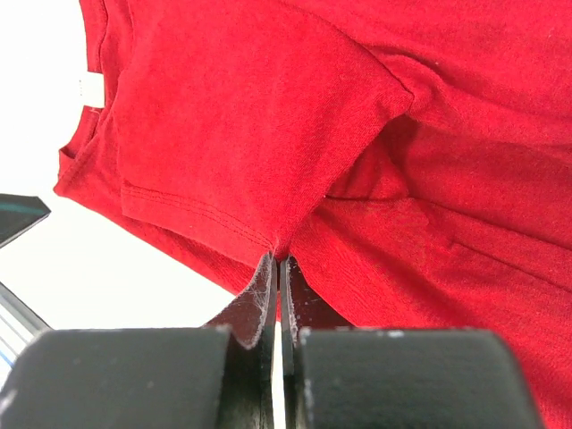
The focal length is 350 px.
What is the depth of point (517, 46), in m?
0.146
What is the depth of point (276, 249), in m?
0.151
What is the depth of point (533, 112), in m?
0.148
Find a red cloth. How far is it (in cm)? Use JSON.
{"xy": [384, 142], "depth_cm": 17.9}
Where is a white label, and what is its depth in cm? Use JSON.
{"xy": [92, 88], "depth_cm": 26.8}
